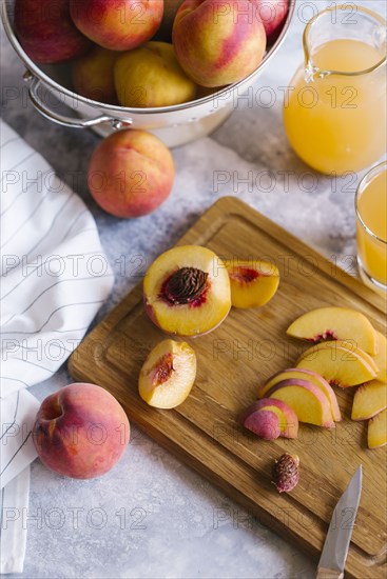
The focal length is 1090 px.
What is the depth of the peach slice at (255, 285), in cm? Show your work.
Opposite edges: (229, 284), (279, 284)
Real span ~ 4.0 cm
Apparent span = 279 - 229 = 50 px
Depth = focal length * real span / apparent span = 1090 * 4.0 / 50 = 87.2 cm
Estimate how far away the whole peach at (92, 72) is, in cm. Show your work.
Opposite edges: (99, 47), (99, 102)
Real span ~ 4.5 cm
Apparent span = 102 - 47 = 55 px
Depth = focal length * real span / apparent span = 1090 * 4.5 / 55 = 89.2 cm
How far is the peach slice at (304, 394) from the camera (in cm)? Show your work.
Opposite edges: (269, 378), (339, 421)
Real span ~ 6.4 cm
Apparent span = sqrt((339 - 269)**2 + (421 - 378)**2) = 82 px
Depth = focal length * real span / apparent span = 1090 * 6.4 / 82 = 85.1 cm
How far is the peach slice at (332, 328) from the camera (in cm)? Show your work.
Opposite edges: (287, 329), (376, 350)
Real span ~ 7.4 cm
Apparent span = sqrt((376 - 287)**2 + (350 - 329)**2) = 91 px
Depth = focal length * real span / apparent span = 1090 * 7.4 / 91 = 88.6 cm
